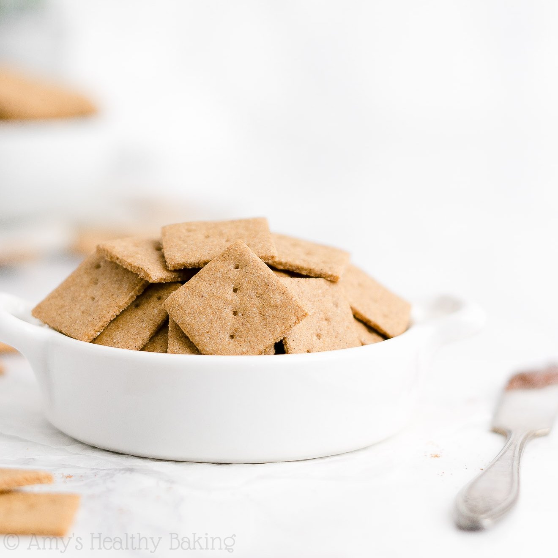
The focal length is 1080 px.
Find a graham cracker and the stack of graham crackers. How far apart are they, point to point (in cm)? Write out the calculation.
Graham cracker: at (235, 305), depth ≈ 38.3 cm
Stack of graham crackers: at (222, 296), depth ≈ 38.4 cm
Difference in the image plane ≈ 0.6 cm
Depth difference = 38.4 - 38.3 = 0.1 cm
Distance = √(difference in the image plane² + depth difference²) = √(0.6² + 0.1²) = 0.6 cm
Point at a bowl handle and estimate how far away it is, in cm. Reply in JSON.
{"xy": [450, 320], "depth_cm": 42.7}
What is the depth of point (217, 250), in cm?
40.1
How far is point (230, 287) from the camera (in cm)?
38.6
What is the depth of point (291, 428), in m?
0.381
